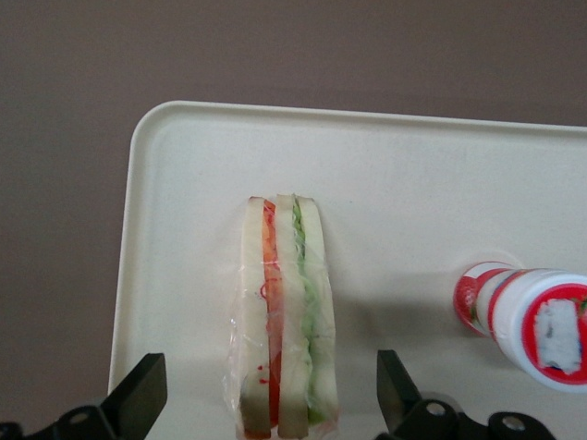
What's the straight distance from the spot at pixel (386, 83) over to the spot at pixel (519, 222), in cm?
Around 13.0cm, point to point.
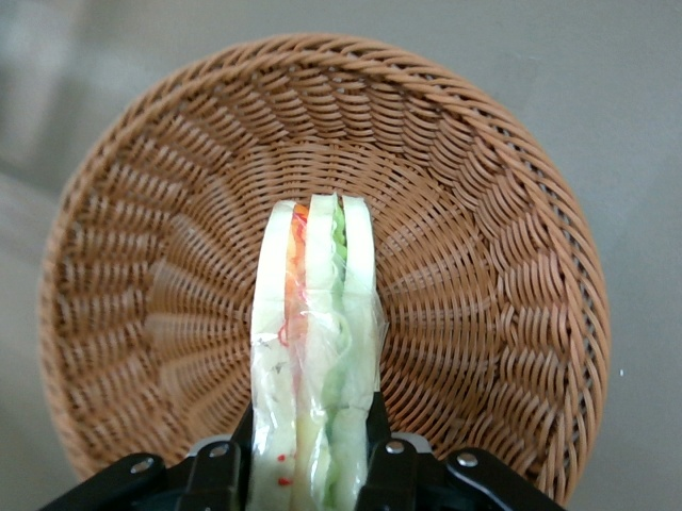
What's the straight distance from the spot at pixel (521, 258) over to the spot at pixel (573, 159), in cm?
Around 7.4cm, point to point.
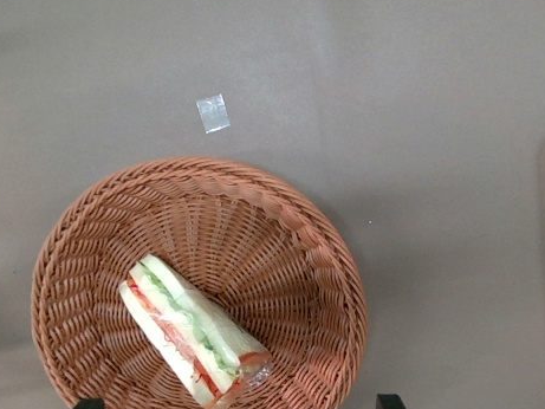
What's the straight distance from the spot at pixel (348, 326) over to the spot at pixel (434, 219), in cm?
Around 13.3cm, point to point.
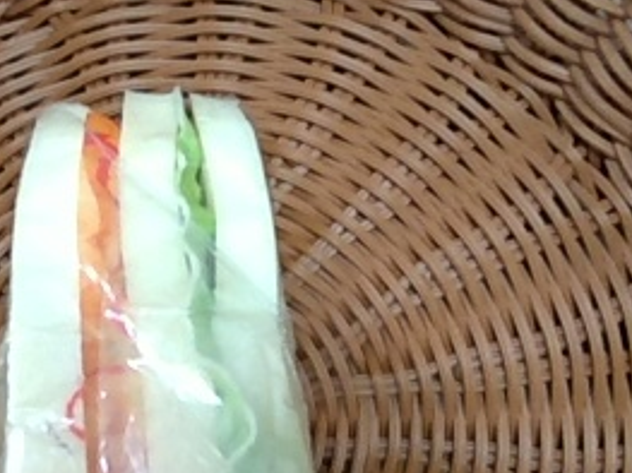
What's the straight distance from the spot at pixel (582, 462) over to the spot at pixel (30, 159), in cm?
Around 14.1cm, point to point.
